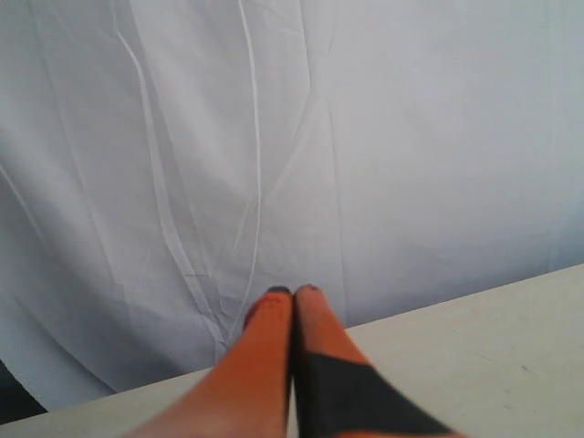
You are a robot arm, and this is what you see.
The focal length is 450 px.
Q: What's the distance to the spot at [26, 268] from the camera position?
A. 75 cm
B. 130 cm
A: A
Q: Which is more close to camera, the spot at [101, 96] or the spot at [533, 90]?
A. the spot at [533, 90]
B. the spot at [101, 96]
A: B
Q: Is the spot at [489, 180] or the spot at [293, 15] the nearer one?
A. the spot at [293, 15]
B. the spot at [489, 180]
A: A
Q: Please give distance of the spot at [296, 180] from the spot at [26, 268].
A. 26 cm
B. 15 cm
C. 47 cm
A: C
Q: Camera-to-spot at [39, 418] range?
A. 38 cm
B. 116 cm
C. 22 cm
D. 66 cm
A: D
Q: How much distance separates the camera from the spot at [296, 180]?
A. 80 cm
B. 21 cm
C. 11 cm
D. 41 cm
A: A
